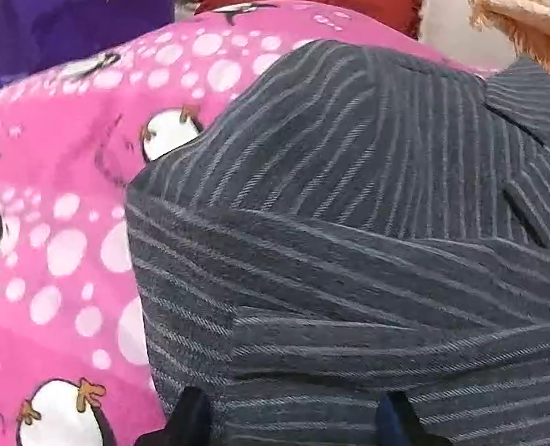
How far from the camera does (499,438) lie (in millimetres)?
88

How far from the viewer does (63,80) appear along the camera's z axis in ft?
0.727

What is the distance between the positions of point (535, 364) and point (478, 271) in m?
0.034

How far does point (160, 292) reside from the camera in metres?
0.118

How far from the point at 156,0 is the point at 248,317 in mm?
496

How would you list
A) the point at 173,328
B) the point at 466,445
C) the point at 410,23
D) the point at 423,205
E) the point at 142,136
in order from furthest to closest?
the point at 410,23, the point at 142,136, the point at 423,205, the point at 173,328, the point at 466,445

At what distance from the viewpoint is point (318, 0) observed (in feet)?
2.004

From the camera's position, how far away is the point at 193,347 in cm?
10.9

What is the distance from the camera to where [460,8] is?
0.566 m

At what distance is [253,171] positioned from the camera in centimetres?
12.9

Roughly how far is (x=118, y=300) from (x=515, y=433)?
0.130 meters

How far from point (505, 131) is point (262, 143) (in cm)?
11.4

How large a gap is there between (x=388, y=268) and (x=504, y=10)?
62.4 cm

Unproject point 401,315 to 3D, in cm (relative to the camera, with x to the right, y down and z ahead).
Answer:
(3.5, 2.5, 10.9)

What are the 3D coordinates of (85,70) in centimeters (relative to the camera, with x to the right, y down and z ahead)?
(-11.7, -10.1, 22.5)

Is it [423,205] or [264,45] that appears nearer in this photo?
[423,205]

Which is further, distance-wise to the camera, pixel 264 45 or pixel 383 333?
pixel 264 45

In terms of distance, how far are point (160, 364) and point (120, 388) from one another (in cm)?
1.4

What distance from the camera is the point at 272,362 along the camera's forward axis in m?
0.104

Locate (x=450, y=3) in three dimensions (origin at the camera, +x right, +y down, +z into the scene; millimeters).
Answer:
(283, -387, 577)

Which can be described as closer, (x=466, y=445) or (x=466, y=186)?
(x=466, y=445)

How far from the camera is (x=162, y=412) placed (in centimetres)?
10.4

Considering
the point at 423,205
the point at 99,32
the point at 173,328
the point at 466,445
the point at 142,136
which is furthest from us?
the point at 99,32
